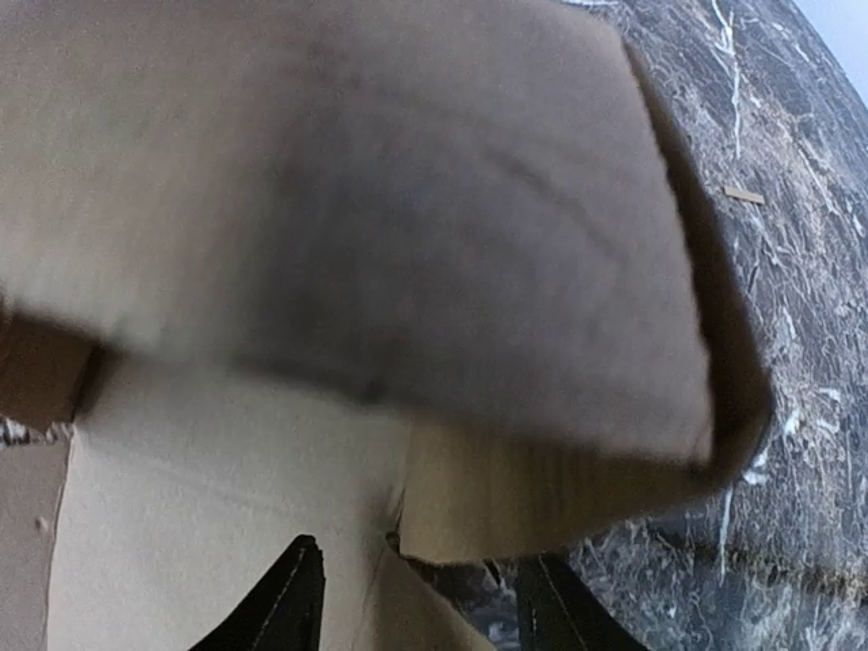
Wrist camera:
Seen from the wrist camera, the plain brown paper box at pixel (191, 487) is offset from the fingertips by 7cm to the left.
